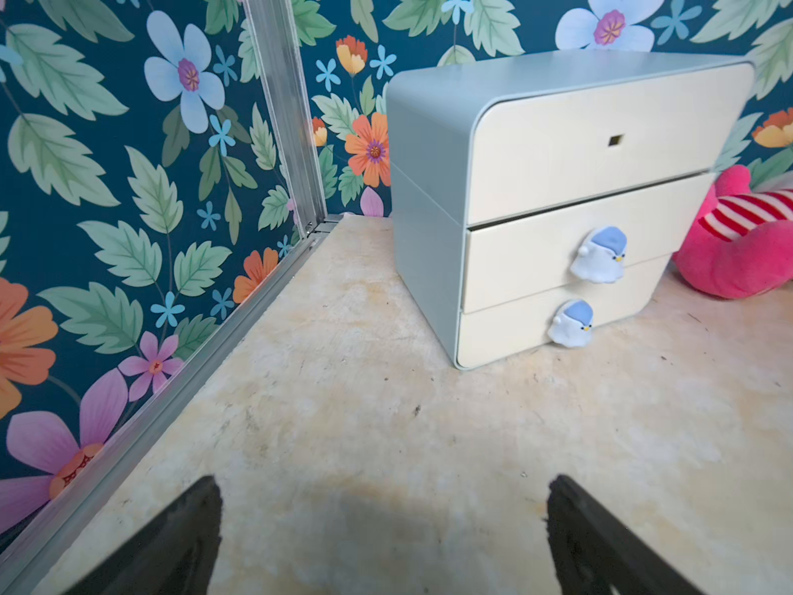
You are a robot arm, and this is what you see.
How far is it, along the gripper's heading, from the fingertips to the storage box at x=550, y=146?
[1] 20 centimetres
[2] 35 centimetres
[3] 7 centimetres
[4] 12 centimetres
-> [4]
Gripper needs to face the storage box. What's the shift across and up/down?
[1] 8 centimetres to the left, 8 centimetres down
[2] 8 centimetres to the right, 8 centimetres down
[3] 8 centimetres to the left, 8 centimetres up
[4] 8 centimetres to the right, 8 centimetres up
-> [4]
